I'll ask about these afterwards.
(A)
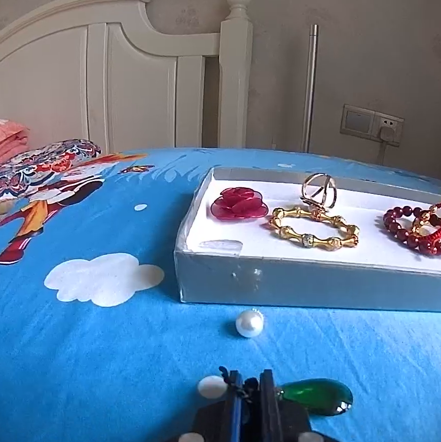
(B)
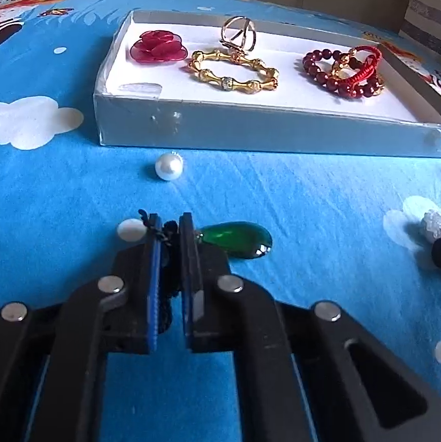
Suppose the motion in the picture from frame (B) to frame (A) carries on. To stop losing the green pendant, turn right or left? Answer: right
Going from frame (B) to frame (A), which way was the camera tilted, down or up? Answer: up
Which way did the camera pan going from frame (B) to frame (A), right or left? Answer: left
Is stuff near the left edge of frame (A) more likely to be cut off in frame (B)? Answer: yes
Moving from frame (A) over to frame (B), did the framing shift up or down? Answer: down
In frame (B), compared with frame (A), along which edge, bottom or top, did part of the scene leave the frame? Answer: top
